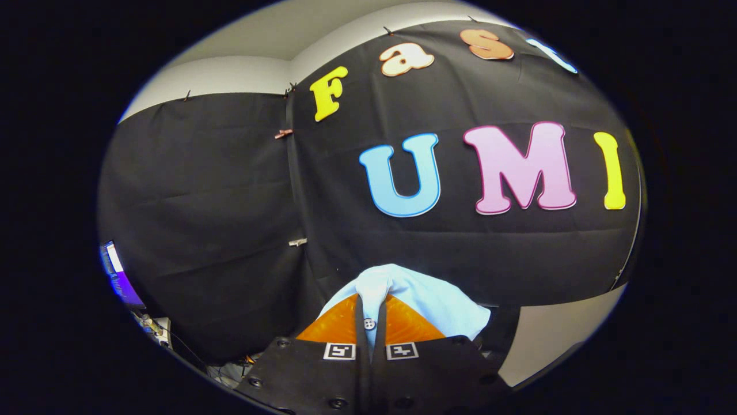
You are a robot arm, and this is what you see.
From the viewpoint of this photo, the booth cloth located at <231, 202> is 73.4 cm away.
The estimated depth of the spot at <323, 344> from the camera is 6.5 cm.
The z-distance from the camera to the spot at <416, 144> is 61.4 cm.
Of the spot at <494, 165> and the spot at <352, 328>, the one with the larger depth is the spot at <494, 165>.
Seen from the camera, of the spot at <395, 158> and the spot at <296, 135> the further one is the spot at <296, 135>.
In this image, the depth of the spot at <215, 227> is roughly 65.6 cm.
